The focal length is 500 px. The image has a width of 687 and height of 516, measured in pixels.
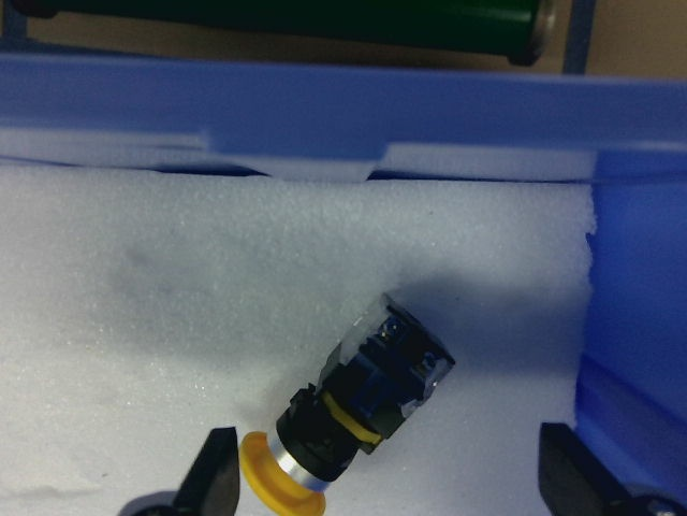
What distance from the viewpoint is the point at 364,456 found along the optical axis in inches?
7.95

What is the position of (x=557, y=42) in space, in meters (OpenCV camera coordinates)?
(0.091, -0.094, 0.214)

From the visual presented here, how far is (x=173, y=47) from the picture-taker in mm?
207

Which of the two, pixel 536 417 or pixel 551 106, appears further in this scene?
pixel 536 417

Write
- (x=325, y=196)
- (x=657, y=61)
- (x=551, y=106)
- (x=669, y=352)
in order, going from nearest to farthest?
(x=551, y=106), (x=669, y=352), (x=325, y=196), (x=657, y=61)

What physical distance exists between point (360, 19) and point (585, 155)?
87mm

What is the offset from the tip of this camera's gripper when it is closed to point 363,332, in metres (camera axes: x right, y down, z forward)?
(-0.007, -0.032, 0.012)

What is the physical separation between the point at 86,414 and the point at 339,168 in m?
0.150

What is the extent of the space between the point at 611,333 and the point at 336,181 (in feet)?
0.381

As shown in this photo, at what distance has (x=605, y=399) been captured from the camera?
0.186 m

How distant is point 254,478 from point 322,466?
23 mm

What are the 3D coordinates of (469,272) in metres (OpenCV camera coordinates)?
(0.048, 0.005, 0.194)

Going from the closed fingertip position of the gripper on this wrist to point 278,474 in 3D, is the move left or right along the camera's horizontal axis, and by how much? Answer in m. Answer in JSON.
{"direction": "left", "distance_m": 0.035}

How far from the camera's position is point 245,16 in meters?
0.150

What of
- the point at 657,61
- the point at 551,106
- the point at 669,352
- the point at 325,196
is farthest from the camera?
the point at 657,61

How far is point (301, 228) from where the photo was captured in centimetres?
19.1

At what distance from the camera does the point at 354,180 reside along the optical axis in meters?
0.176

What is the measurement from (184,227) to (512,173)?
0.395ft

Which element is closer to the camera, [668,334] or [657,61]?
[668,334]

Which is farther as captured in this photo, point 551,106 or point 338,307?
point 338,307

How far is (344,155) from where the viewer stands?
0.270 ft

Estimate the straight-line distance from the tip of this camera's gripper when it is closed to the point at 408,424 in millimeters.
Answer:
43

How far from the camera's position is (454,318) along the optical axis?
7.71 inches

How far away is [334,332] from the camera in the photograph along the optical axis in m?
0.196

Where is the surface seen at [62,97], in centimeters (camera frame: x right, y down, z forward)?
(-4.5, -2.6, 7.9)

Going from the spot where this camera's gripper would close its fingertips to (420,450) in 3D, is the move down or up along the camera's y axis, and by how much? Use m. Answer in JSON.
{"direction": "down", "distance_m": 0.020}
